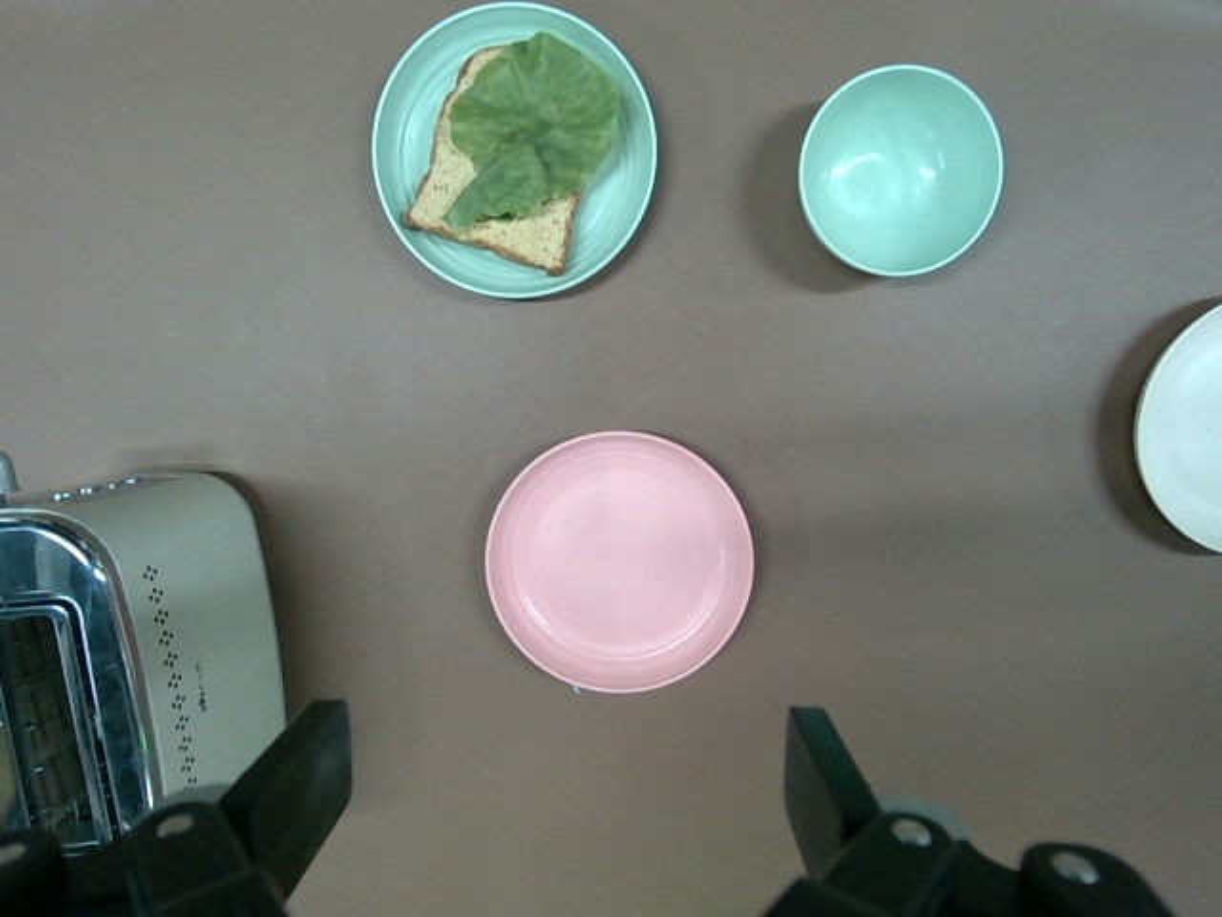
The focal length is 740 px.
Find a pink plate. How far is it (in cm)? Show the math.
Location: (621, 562)
Endpoints: (485, 561), (753, 561)
Size in pixels = 753 - 485 = 268 px
Real size ≈ 20.0 cm
Depth = focal length · real size / size in pixels = 740 · 20.0 / 268 = 55.2 cm
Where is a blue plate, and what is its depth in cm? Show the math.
Location: (617, 191)
Endpoints: (373, 149), (655, 149)
Size in pixels = 655 - 373 = 282 px
Real size ≈ 19.9 cm
Depth = focal length · real size / size in pixels = 740 · 19.9 / 282 = 52.2 cm
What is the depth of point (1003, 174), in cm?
53.2
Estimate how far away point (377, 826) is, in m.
0.60
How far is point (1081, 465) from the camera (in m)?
0.56
